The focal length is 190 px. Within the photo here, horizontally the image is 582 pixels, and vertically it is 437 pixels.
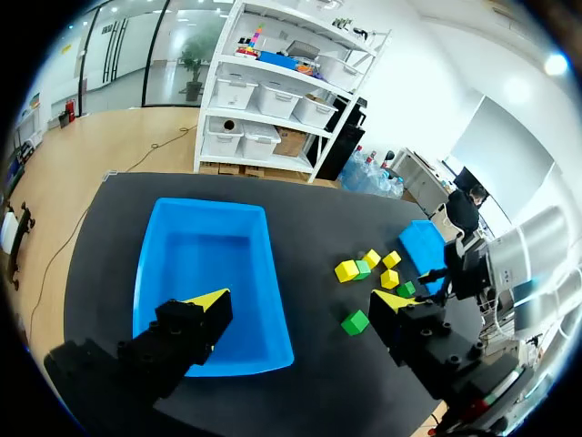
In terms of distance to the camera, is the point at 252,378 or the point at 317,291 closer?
the point at 252,378

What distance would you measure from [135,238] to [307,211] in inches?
14.40

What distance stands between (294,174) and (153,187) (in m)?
1.654

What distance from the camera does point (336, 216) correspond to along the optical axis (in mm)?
478

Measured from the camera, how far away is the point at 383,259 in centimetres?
43.2

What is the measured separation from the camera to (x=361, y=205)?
574 mm

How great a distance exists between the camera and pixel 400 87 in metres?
1.659

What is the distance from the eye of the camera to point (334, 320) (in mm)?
287

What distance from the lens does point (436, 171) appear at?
218.6cm

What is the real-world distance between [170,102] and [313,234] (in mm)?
2886

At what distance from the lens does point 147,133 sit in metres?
1.412

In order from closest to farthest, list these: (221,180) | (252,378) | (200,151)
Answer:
(252,378) < (221,180) < (200,151)

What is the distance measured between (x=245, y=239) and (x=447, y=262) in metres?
0.380

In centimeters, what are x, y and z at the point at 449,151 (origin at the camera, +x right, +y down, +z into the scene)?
(278.4, -132.1, 257.3)

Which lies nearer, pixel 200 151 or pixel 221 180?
pixel 221 180

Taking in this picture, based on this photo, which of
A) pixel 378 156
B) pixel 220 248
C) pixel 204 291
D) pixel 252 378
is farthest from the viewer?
pixel 378 156

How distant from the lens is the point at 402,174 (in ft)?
8.840

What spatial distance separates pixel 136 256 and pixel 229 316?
249mm

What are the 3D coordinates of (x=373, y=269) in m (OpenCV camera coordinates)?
(0.166, 0.107, 0.403)

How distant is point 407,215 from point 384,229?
0.252 metres

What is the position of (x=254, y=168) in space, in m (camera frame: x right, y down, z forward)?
(-0.412, -0.484, 1.647)

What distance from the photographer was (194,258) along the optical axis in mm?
265
